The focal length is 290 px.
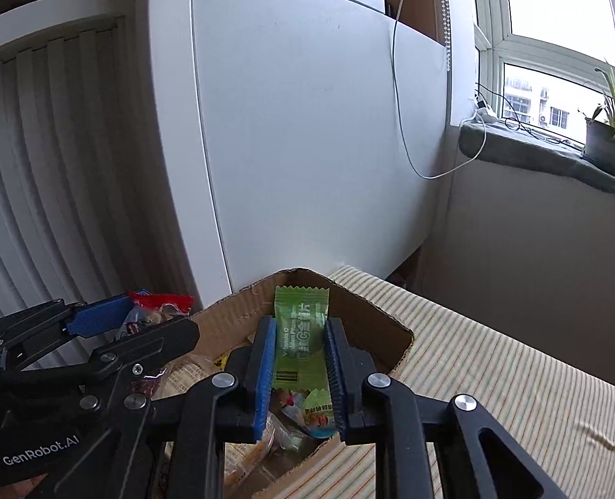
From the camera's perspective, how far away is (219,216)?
249 millimetres

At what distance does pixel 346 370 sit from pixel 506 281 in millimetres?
728

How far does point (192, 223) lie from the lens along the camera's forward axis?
0.735 feet

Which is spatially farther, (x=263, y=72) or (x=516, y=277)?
(x=516, y=277)

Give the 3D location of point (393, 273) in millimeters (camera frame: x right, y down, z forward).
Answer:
(241, 67, 781)

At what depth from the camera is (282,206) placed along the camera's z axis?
306 mm

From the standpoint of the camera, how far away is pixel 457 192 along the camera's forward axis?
2.110 feet

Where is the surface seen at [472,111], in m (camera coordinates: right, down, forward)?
(0.528, -0.437, 0.729)

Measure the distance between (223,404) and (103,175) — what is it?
0.993 ft

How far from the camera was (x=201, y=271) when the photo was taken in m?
0.247

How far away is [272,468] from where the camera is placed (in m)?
0.178

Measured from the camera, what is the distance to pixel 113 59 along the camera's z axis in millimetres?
206

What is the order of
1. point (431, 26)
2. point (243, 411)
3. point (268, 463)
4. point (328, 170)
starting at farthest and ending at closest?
point (431, 26) > point (328, 170) > point (268, 463) > point (243, 411)

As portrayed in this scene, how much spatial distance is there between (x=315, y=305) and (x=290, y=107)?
21.9 centimetres

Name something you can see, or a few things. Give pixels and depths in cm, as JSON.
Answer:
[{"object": "open cardboard box", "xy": [389, 326], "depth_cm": 24.7}, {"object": "green packet", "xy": [301, 336], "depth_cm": 11.4}, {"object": "white cabinet", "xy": [318, 144], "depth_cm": 31.4}]

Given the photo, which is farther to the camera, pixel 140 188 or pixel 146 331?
pixel 140 188

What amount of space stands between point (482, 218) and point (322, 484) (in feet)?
2.178

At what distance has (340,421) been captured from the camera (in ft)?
0.226
